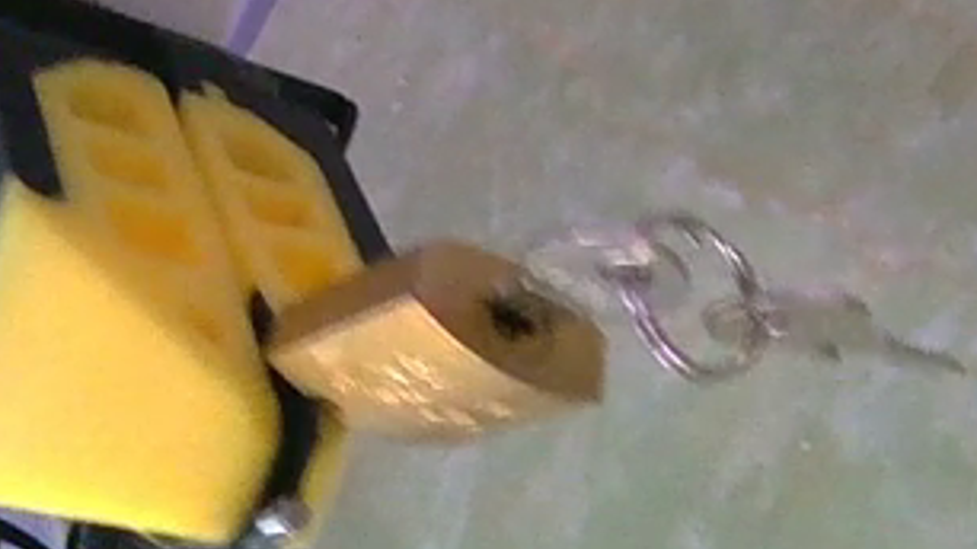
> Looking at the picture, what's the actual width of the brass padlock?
1.8 cm
